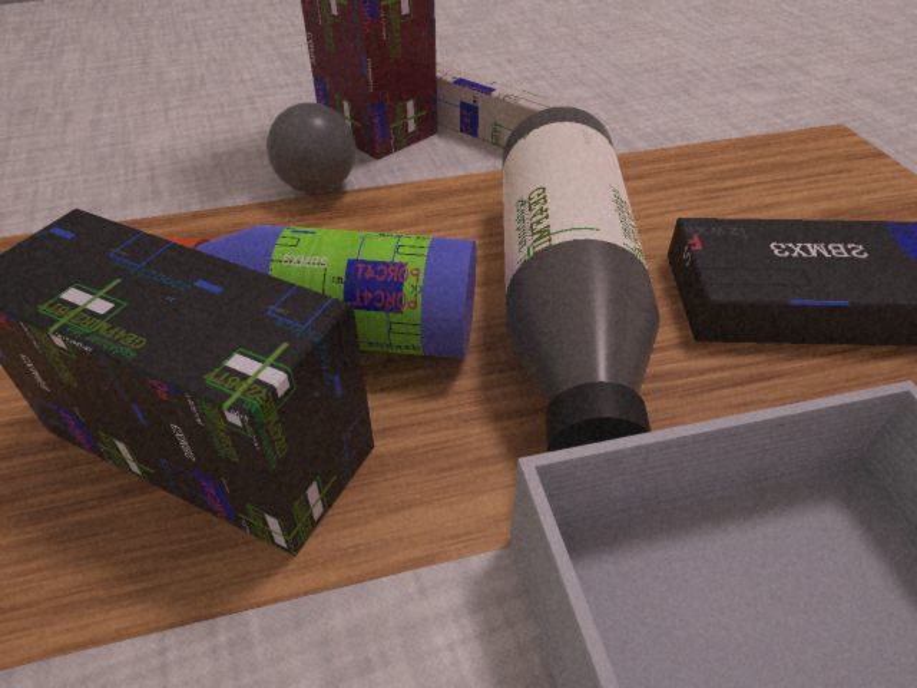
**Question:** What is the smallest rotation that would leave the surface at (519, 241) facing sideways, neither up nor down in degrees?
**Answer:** 33

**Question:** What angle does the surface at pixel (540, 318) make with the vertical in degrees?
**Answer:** 38

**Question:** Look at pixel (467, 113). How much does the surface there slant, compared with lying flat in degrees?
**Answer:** 90

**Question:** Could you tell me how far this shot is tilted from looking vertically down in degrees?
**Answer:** 45

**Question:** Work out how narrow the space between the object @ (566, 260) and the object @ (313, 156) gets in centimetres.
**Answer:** 7.3

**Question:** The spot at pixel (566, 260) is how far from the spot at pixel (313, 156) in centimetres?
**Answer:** 15.0

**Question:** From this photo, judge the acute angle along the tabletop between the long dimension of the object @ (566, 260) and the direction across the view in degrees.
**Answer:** 88

